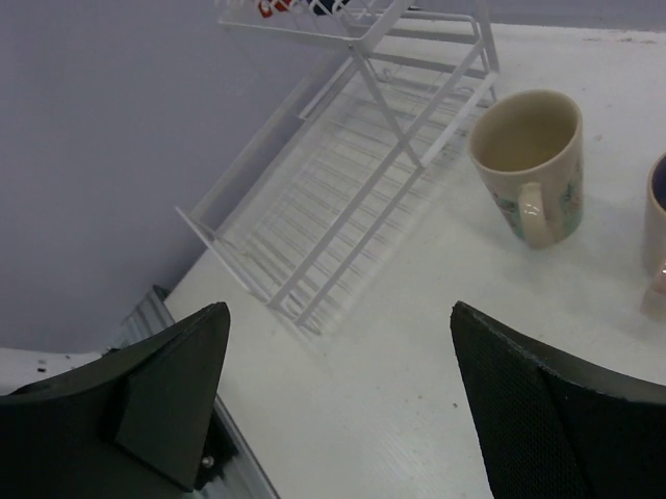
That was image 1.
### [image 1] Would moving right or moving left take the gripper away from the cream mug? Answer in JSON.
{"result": "left"}

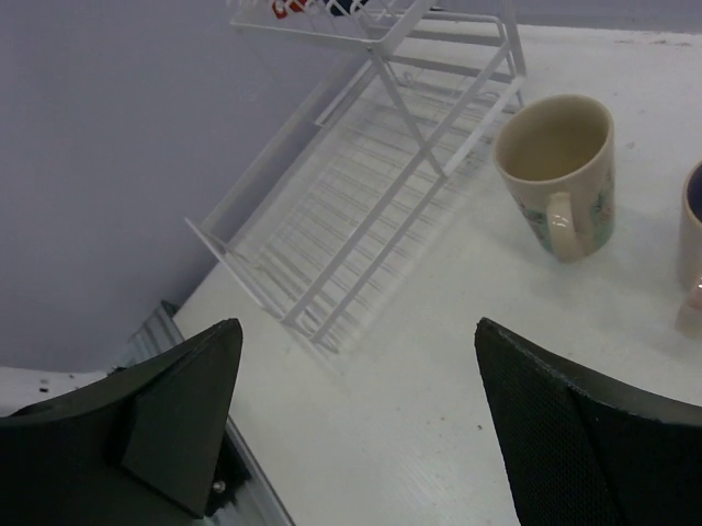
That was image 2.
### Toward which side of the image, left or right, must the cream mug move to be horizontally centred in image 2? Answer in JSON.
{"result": "left"}

